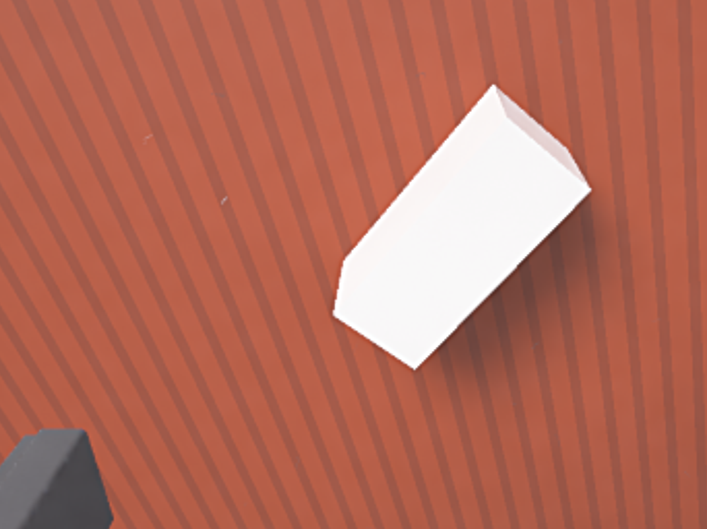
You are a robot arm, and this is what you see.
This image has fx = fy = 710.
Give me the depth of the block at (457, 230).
7.3 in
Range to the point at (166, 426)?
10.5 in
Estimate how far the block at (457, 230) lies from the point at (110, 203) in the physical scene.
4.3 in
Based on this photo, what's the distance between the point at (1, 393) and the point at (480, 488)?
7.0 in
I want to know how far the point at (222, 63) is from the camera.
8.1 in
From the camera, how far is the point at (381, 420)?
10.2 in
